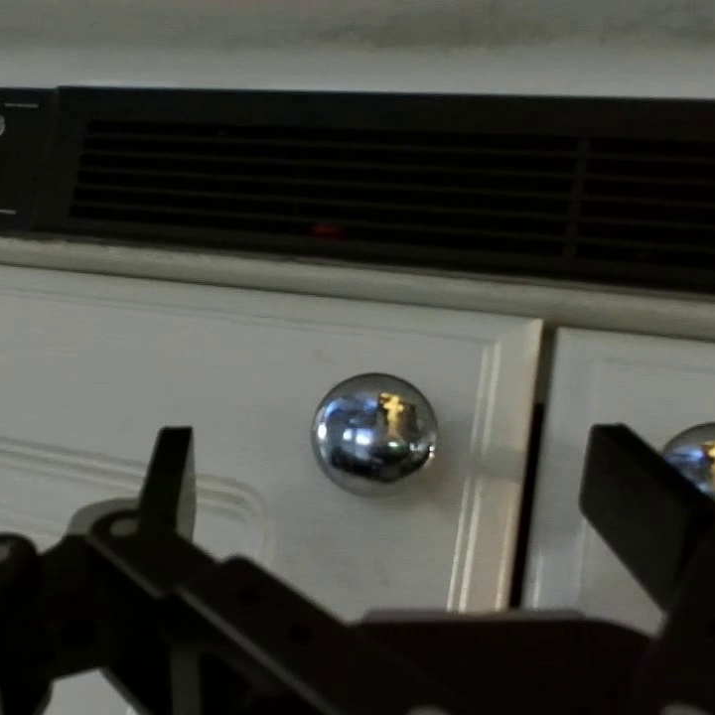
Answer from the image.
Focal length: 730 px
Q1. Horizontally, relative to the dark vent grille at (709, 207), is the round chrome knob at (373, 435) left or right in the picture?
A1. left

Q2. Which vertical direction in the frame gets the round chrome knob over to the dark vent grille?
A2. up

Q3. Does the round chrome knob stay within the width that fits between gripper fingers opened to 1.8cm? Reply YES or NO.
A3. NO

